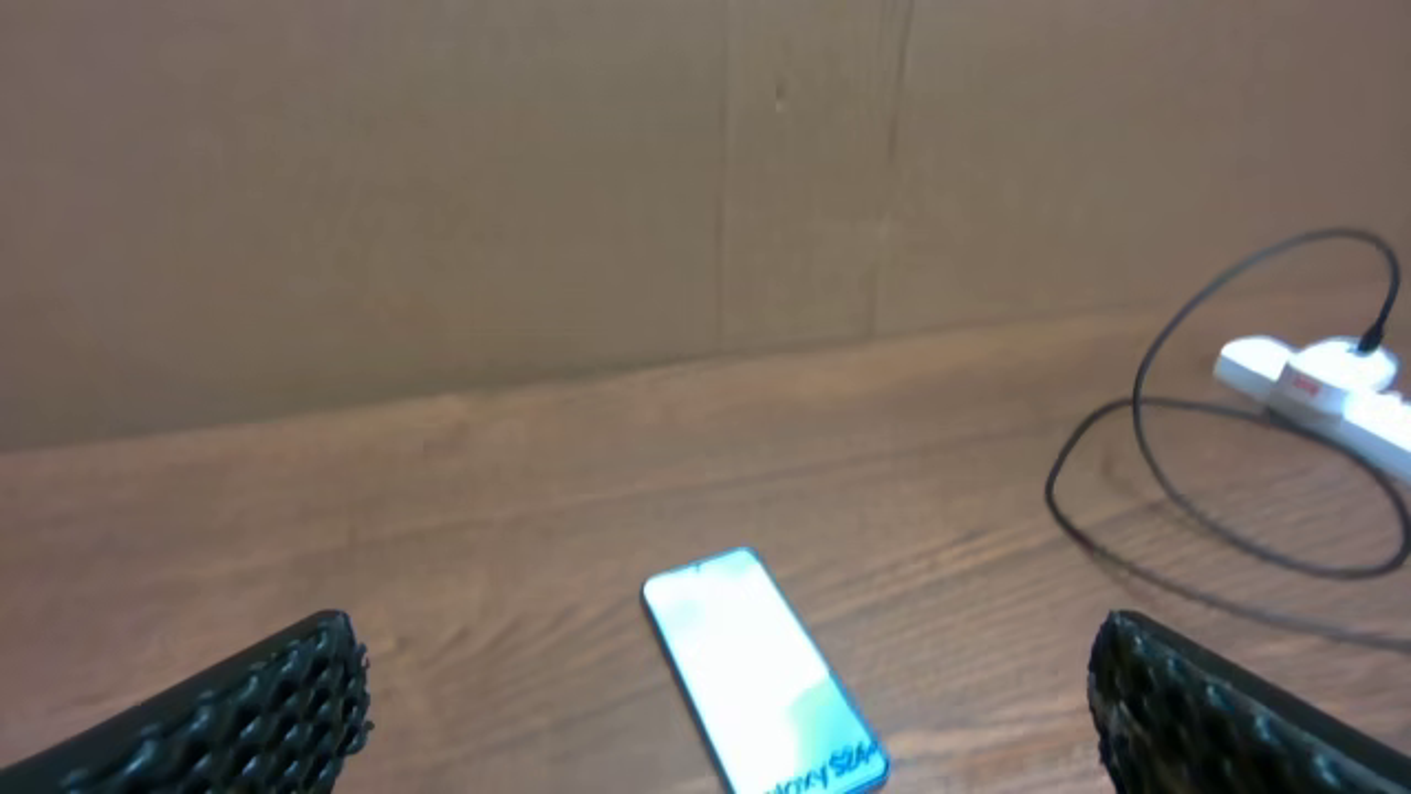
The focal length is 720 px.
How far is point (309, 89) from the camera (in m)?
0.474
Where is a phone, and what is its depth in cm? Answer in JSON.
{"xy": [796, 746], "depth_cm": 34.5}
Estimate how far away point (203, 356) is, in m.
0.561
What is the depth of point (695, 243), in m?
0.595
